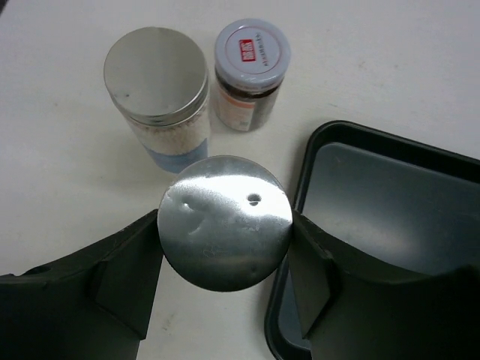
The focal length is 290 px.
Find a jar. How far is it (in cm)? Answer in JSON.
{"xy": [155, 73], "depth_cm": 16.1}
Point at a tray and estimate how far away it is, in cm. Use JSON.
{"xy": [399, 198], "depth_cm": 30.8}
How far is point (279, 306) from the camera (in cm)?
26.9
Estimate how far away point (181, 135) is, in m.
0.184
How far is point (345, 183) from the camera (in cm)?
30.8
